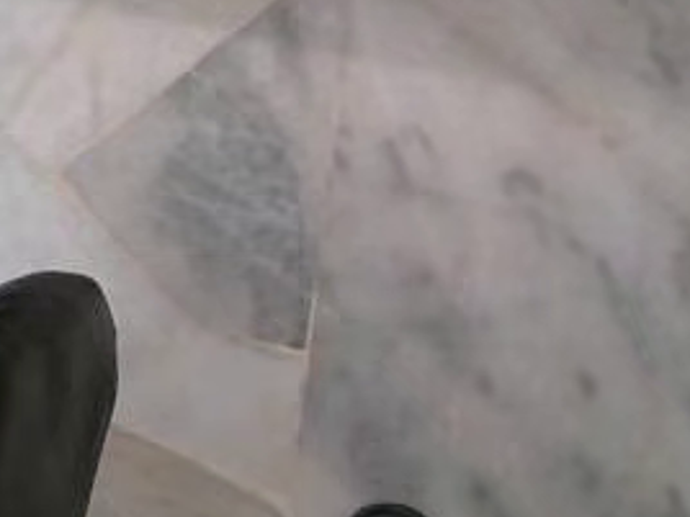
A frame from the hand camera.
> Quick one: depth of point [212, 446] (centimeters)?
65.8 centimeters or so.
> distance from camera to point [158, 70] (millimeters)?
Depth: 668 millimeters.
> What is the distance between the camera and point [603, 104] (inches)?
Its depth is about 25.6 inches.
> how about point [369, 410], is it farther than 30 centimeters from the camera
Yes.
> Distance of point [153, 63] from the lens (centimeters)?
66.9 centimeters from the camera.
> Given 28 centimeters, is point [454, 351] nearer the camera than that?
No.
